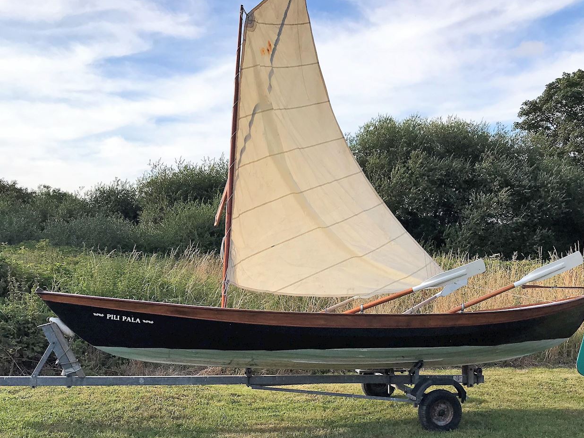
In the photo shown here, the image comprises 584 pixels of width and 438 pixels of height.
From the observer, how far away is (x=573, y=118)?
91.6 feet

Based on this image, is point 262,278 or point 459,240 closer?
point 262,278

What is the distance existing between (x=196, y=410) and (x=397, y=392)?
2.57 m

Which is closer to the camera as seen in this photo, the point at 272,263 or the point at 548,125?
the point at 272,263

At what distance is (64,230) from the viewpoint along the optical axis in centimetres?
1640

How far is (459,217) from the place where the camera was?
20.6 m

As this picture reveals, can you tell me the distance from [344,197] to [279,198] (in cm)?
76

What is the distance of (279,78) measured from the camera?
5.36 metres

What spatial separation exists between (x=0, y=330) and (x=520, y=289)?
7.75 metres

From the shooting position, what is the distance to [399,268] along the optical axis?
534 centimetres

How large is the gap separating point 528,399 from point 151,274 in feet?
18.6

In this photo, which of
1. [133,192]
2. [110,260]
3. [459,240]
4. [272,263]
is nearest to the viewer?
[272,263]

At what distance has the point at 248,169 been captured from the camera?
5.04 meters

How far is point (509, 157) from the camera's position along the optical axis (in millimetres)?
21714

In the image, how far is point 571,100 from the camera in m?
27.4

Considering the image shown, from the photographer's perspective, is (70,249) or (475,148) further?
(475,148)

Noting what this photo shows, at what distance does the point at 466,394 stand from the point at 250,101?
11.9 ft

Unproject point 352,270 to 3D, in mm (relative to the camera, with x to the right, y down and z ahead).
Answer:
(591, 505, 5195)

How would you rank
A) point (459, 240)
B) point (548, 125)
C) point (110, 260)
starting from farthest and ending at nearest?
point (548, 125), point (459, 240), point (110, 260)

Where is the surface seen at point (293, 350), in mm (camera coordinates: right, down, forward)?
(14, 1071, 4342)

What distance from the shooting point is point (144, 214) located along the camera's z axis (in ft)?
67.0

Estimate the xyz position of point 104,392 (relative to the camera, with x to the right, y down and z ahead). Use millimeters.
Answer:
(-2107, 1951, 6004)

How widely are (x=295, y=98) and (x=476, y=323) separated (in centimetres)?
278
